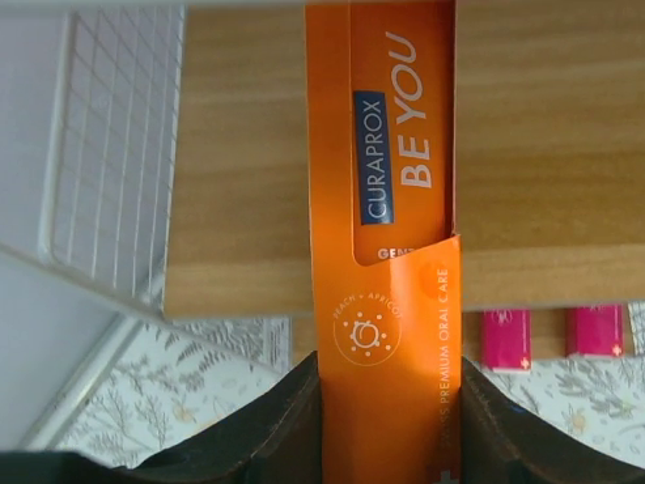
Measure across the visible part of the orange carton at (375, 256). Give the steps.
True size ≈ 3.3 cm
Edge pixels: (313, 258), (460, 254)
Apparent size = sqrt((460 - 313)^2 + (258 - 254)^2) = 147 px
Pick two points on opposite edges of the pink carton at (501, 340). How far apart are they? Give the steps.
True size ≈ 3.7 cm
Edge pixels: (482, 340), (530, 340)
Apparent size = 530 - 482 = 48 px
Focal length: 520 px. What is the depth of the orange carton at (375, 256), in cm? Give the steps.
Distance from the camera = focal length * true size / apparent size = 520 * 3.3 / 147 = 11.7 cm
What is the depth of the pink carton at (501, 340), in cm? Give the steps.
Distance from the camera = focal length * true size / apparent size = 520 * 3.7 / 48 = 40.1 cm
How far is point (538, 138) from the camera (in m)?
0.21
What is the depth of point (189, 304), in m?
0.21
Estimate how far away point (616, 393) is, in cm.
43.6
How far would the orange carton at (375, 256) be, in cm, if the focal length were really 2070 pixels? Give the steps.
Distance from the camera = focal length * true size / apparent size = 2070 * 3.3 / 147 = 46.5 cm
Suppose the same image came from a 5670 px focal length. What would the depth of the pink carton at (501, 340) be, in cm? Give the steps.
Distance from the camera = focal length * true size / apparent size = 5670 * 3.7 / 48 = 437.1 cm
